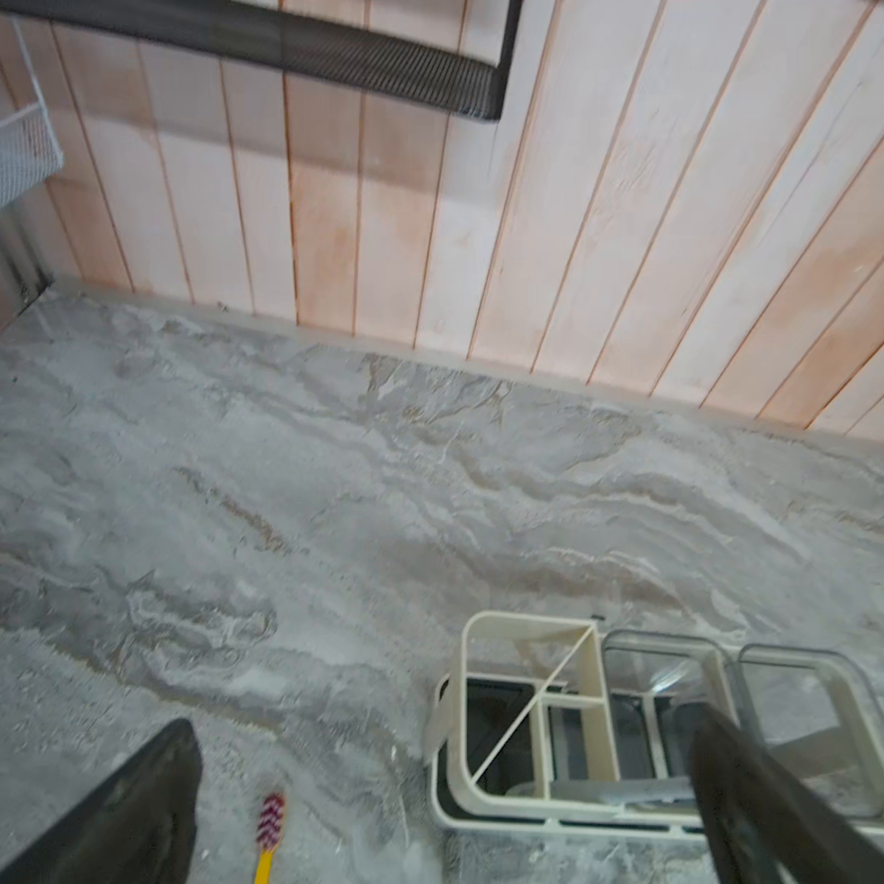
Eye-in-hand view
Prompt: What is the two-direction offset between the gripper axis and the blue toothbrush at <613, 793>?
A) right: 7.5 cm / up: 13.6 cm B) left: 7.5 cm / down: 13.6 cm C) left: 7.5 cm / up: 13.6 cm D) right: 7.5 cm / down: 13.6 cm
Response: D

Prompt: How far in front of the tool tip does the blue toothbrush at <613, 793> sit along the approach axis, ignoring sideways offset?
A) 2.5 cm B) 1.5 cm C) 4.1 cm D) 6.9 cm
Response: D

